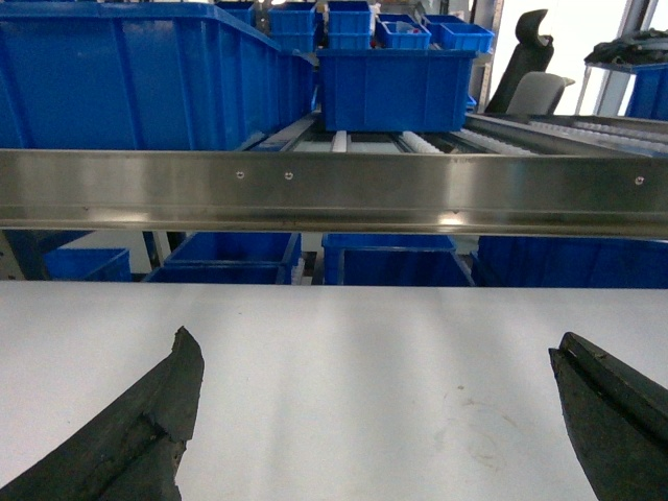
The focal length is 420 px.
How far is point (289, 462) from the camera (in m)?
0.35
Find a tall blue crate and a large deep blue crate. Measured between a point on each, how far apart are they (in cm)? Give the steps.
Tall blue crate: at (358, 260), depth ≈ 125.3 cm
Large deep blue crate: at (413, 91), depth ≈ 92.5 cm
Offset across the image ≈ 38.8 cm
Depth offset = 125.3 - 92.5 = 32.8 cm
Straight-line distance = sqrt(offset across the image^2 + depth offset^2) = sqrt(38.8^2 + 32.8^2) = 50.8 cm
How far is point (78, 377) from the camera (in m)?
0.44
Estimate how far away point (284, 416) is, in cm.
39.6
